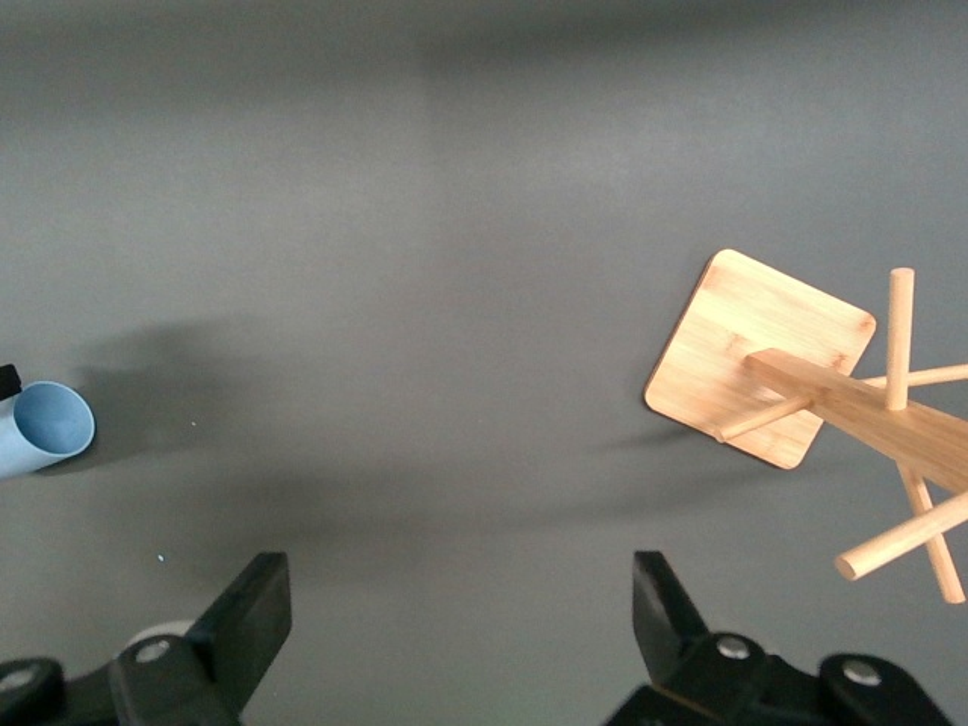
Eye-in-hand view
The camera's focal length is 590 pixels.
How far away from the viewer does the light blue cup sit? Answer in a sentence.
It's about 56.7 cm away.
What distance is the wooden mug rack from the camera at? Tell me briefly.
Roughly 51.6 cm from the viewpoint.
